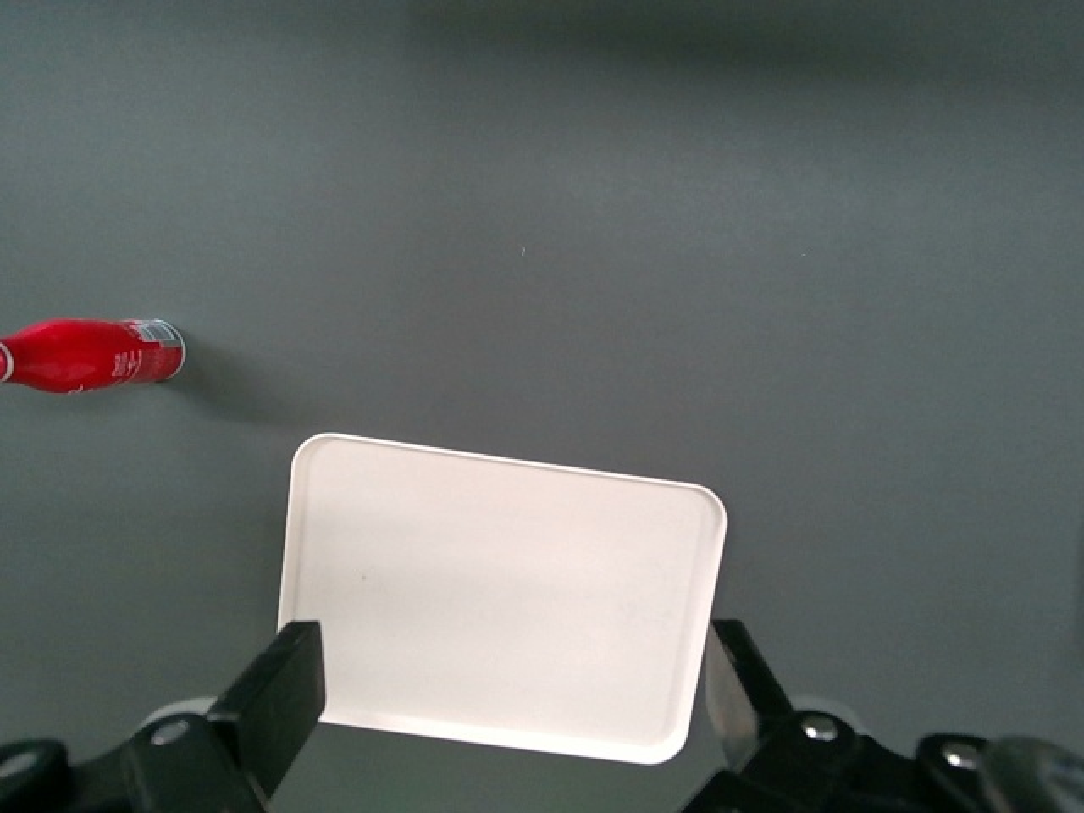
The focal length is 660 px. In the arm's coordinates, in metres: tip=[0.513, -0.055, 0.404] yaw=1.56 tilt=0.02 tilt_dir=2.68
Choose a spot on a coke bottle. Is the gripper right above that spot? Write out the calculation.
Coke bottle: at (58, 354)
Where the gripper would land: (537, 416)
Gap right in the image ≈ -0.257 m
Gap up in the image ≈ 0.063 m
Image right, in the arm's axes = (cos(yaw), sin(yaw)) = (cos(1.56), sin(1.56)) = (0.011, 1.000)
Image up, in the arm's axes = (-sin(yaw), cos(yaw)) = (-1.000, 0.011)
Move = gap right × image right + gap up × image up = -0.257 × (0.011, 1.000) + 0.063 × (-1.000, 0.011) = (-0.066, -0.256) m
New position = tip + move = (0.513, -0.055) + (-0.066, -0.256) = (0.447, -0.311) m
Length of the move = √((-0.066)² + (-0.256)²) = 0.264 m
Lined up (within 0.02 m)? 0.264 ≥ 0.02, so no
